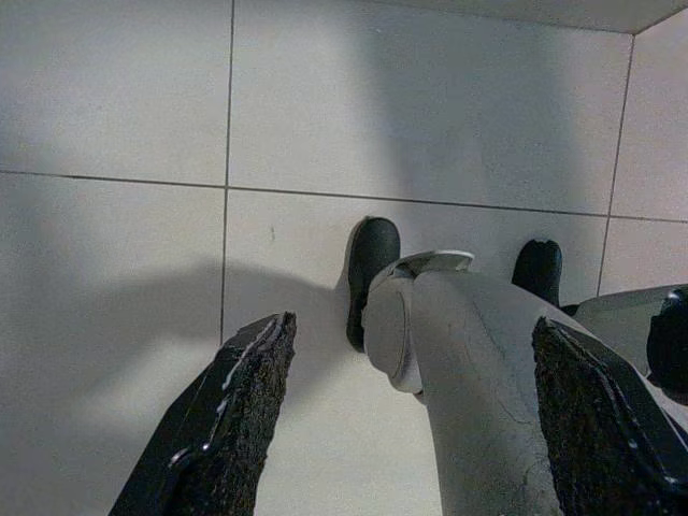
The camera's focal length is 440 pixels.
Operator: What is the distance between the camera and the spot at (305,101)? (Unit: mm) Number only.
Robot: 596
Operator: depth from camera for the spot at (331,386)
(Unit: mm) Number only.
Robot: 653
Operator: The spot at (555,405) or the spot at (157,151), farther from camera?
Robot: spot at (157,151)
